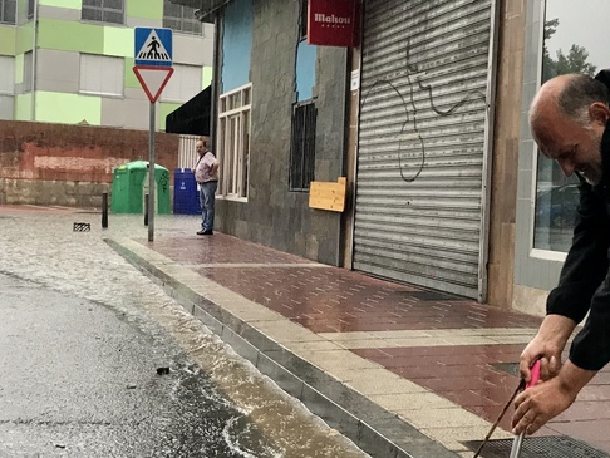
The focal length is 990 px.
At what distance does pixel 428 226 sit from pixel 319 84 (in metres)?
4.23

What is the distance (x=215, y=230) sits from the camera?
65.5 feet

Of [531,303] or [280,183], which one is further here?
[280,183]

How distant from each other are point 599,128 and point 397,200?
323 inches

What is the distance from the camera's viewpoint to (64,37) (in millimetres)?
47042

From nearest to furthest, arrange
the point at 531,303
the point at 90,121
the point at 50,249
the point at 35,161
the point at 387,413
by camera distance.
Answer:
the point at 387,413, the point at 531,303, the point at 50,249, the point at 35,161, the point at 90,121

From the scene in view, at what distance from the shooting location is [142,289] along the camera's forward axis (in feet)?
34.9

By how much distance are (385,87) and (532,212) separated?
3714 millimetres

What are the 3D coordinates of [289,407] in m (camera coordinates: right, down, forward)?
(-0.08, 0.97, 5.39)

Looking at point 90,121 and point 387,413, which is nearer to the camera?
point 387,413

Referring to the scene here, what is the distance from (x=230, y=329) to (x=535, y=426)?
4909 millimetres

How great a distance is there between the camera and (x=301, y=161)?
14787mm

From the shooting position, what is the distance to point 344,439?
4.70m

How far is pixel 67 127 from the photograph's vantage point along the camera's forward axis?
3158cm

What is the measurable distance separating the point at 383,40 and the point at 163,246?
5305mm

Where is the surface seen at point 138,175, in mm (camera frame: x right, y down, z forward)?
(-4583, -1490, 27409)

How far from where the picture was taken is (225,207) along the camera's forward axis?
19.4m

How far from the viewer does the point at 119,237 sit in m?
17.0

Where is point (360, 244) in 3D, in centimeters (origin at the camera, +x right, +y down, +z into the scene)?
(69, 18, 1214)

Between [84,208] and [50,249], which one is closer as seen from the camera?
[50,249]

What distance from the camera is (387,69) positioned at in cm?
1157

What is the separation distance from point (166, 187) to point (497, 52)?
20768mm

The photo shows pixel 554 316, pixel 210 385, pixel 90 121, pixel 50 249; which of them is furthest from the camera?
pixel 90 121
